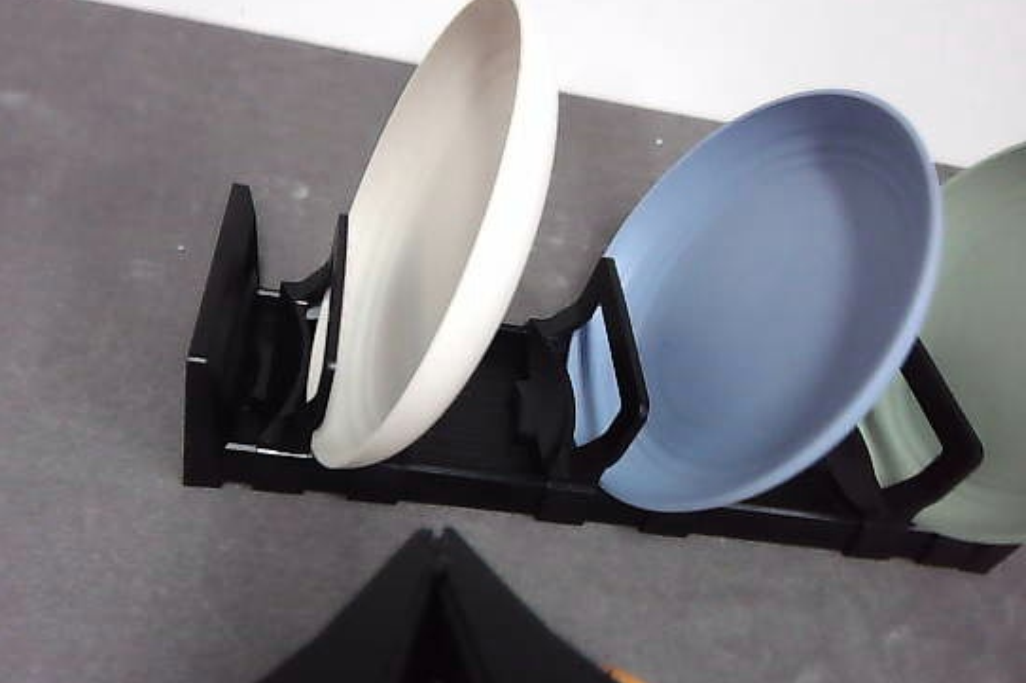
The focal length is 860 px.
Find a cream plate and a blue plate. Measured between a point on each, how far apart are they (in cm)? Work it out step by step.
Cream plate: pixel (447, 231), depth ≈ 36.3 cm
Blue plate: pixel (782, 299), depth ≈ 38.4 cm
Offset across the image ≈ 15.2 cm
Depth offset = 38.4 - 36.3 = 2.1 cm
Straight-line distance = √(offset across the image² + depth offset²) = √(15.2² + 2.1²) = 15.3 cm
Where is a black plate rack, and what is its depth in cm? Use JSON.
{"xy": [440, 449], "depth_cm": 41.8}
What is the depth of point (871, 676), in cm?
38.3
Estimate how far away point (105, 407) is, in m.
0.400
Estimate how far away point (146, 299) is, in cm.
45.6
